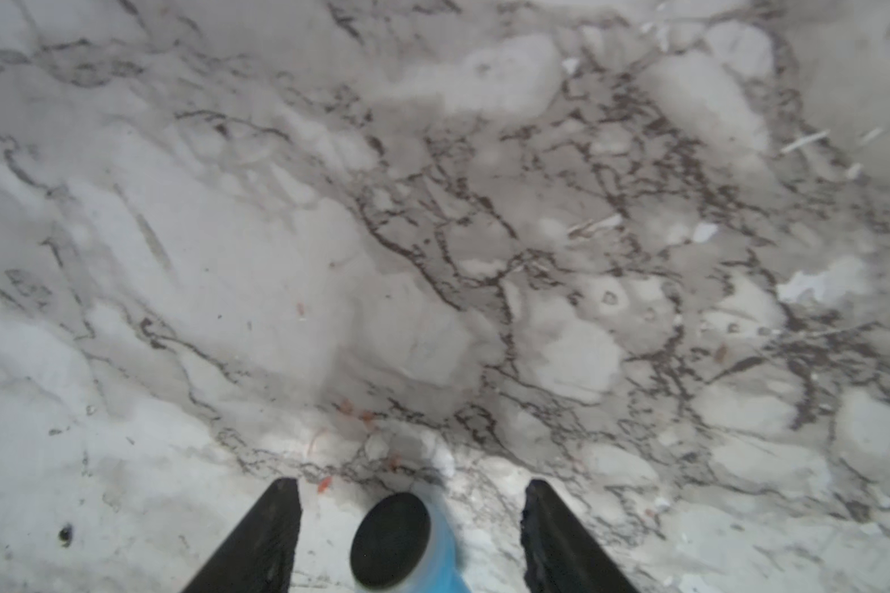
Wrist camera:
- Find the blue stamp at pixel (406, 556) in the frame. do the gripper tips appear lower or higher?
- higher
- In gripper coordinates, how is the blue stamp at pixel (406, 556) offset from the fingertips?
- right by 0.0 cm, then down by 1.4 cm, then back by 0.6 cm
